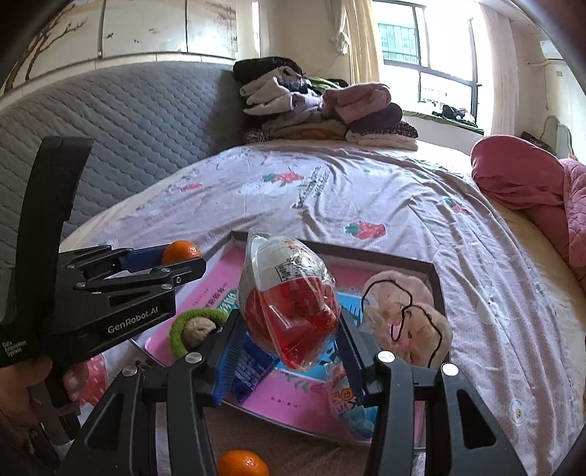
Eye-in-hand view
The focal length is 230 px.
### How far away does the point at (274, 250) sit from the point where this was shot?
about 106 millimeters

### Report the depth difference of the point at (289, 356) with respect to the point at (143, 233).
about -323 millimeters

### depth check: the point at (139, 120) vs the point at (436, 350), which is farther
the point at (139, 120)

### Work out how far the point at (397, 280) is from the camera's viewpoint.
about 189 millimeters

